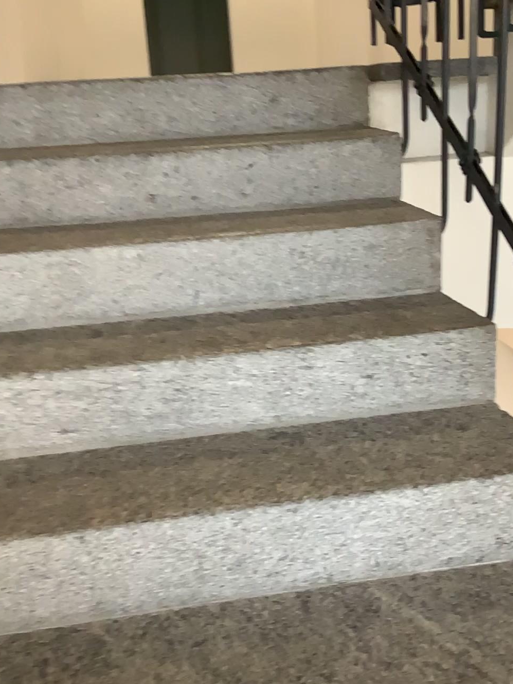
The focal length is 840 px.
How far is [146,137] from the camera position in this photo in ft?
6.98

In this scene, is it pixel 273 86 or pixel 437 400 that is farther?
pixel 273 86

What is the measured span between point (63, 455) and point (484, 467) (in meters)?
0.72

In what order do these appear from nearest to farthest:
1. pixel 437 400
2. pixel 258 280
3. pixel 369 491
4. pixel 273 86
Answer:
pixel 369 491 < pixel 437 400 < pixel 258 280 < pixel 273 86

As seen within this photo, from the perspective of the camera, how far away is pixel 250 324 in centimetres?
168

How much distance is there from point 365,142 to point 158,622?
1367 mm

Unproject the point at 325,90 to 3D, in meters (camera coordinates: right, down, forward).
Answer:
(0.19, -0.70, 2.35)

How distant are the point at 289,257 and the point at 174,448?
0.52 metres

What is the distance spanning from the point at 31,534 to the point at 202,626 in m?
0.28

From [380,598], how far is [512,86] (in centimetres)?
153

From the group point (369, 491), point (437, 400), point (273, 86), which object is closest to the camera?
point (369, 491)

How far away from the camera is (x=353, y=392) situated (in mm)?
1565

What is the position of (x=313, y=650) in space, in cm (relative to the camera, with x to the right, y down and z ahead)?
(8, 43, 117)

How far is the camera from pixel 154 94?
2.28 m

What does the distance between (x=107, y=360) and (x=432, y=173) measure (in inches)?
46.0

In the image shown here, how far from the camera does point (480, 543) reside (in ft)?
4.38

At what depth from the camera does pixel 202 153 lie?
2038 millimetres

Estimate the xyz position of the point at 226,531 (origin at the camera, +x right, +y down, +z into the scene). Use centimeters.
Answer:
(-5, 29, 128)

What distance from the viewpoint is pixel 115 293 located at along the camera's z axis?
5.77ft

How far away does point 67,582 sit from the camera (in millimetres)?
1267

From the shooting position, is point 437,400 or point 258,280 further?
point 258,280

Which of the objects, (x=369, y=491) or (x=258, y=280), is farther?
(x=258, y=280)

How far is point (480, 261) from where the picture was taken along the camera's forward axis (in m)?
2.43
